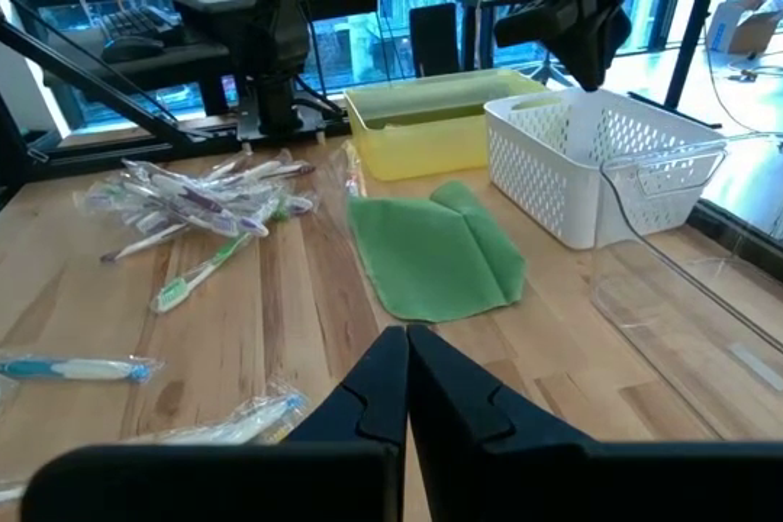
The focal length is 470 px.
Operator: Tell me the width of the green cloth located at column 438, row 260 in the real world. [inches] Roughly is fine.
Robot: 5 in
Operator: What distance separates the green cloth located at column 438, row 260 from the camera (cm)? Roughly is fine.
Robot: 41 cm
